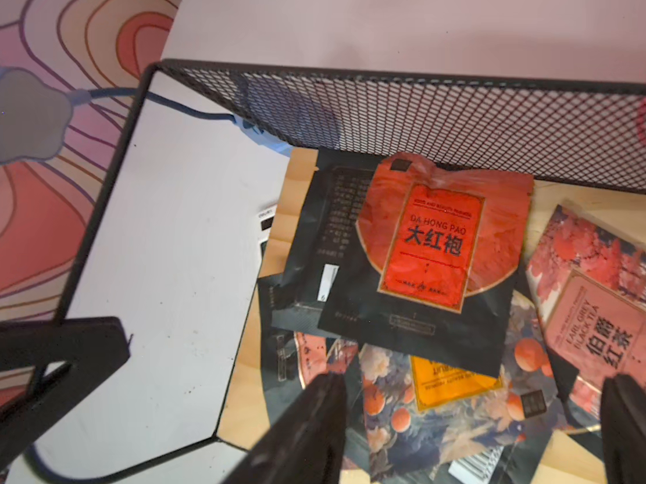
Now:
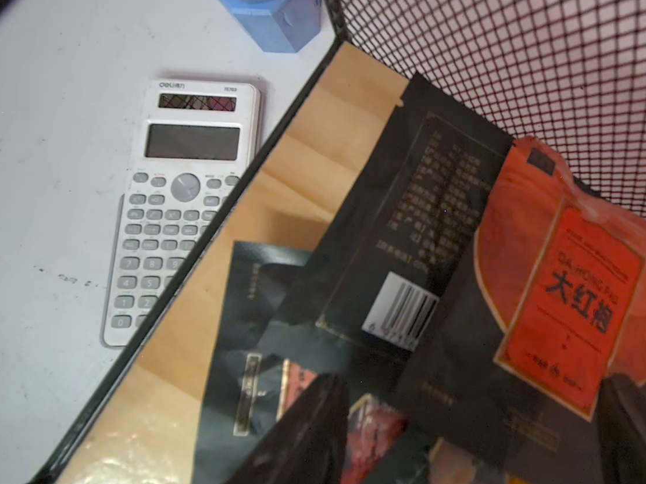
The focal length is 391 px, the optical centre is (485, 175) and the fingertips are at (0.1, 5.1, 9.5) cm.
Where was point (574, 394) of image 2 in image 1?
[440, 298]
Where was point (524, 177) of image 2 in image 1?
[388, 179]
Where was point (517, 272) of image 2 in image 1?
[385, 236]
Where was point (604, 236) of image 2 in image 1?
[447, 194]
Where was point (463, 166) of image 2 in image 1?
[361, 188]
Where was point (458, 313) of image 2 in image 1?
[352, 271]
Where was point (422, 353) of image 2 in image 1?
[333, 299]
